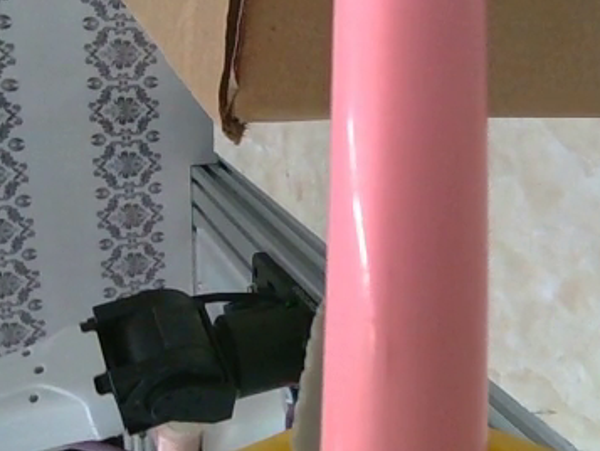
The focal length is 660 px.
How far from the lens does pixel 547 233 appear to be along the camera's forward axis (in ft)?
0.89

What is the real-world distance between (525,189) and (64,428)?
0.31 meters

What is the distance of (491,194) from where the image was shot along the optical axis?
30.1cm

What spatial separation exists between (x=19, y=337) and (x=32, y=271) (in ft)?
0.26

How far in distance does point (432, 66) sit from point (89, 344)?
425mm

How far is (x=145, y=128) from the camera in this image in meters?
0.73

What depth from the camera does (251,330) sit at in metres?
0.48

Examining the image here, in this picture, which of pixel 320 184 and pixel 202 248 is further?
pixel 202 248

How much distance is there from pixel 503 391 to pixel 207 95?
254 mm

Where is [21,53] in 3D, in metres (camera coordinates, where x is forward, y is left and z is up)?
(0.662, 0.265, 0.166)

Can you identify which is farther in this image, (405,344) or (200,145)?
(200,145)

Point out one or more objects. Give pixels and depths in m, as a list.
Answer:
- pink cutter (405, 182): 0.047 m

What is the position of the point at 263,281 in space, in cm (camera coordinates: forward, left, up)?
(58.1, 3.0, -4.8)

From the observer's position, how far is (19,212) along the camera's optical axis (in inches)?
28.10

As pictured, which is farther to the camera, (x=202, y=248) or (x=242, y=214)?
(x=202, y=248)

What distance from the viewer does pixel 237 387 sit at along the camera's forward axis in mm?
467

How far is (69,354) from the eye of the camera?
0.43 metres

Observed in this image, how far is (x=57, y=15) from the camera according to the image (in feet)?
2.17
